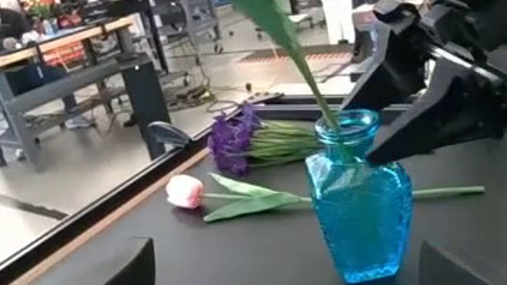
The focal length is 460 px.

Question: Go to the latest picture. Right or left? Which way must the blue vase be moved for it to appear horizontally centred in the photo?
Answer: Left

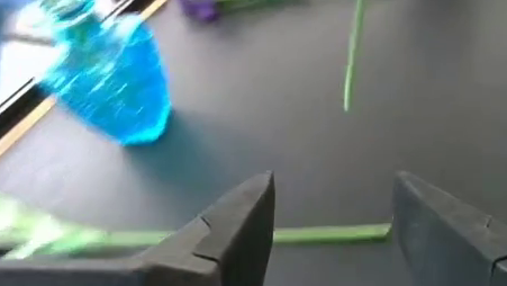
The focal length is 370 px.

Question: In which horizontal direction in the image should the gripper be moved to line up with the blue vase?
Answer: Left

